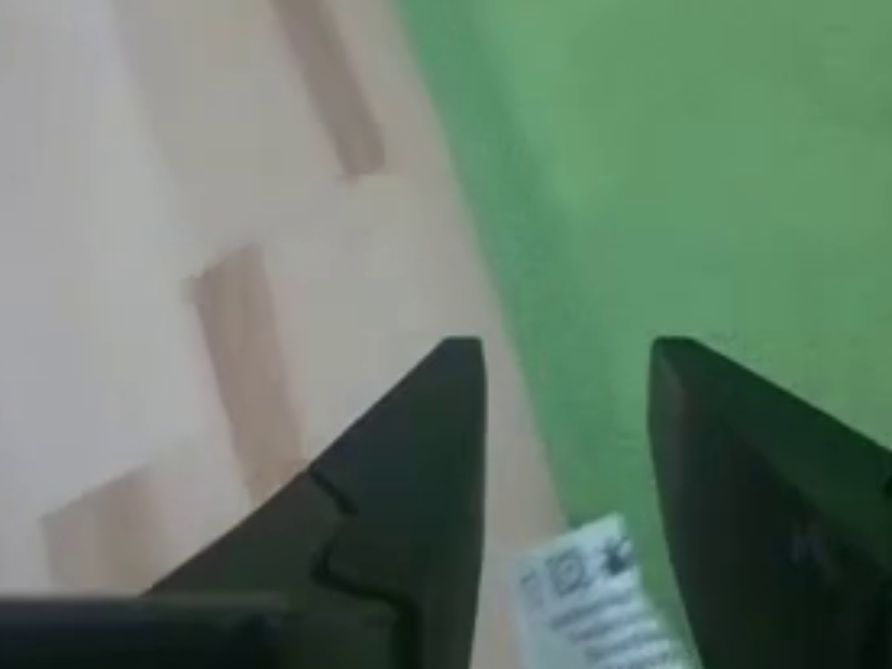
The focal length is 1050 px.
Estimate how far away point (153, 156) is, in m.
0.199
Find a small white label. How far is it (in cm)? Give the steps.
Location: (599, 609)
Edge pixels: (520, 650), (643, 593)
Apparent size = sqrt((643 - 520)^2 + (650 - 593)^2) = 136 px
Real size: about 2.0 cm
Distance from the camera = focal length * real size / apparent size = 1050 * 2.0 / 136 = 15.4 cm
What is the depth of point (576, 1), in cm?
16.8
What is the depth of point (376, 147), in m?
0.178
